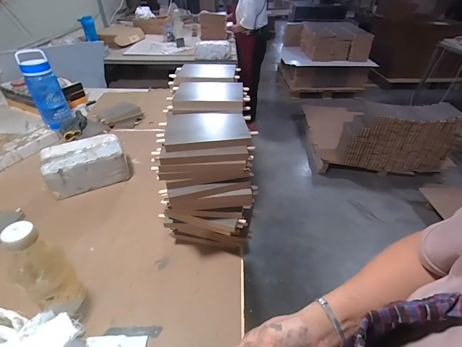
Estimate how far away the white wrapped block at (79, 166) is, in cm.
74.4
